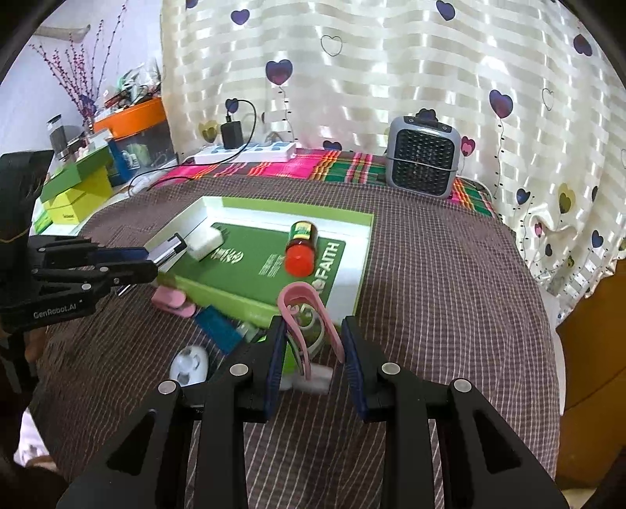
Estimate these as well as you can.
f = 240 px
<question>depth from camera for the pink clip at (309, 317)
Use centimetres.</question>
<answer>12.6</answer>
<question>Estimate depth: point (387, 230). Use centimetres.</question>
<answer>29.9</answer>
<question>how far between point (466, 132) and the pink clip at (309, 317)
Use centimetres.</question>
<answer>53.7</answer>
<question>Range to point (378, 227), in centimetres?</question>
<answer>30.3</answer>
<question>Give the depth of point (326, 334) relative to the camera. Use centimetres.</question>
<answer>11.9</answer>
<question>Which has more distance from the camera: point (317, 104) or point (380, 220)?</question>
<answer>point (317, 104)</answer>
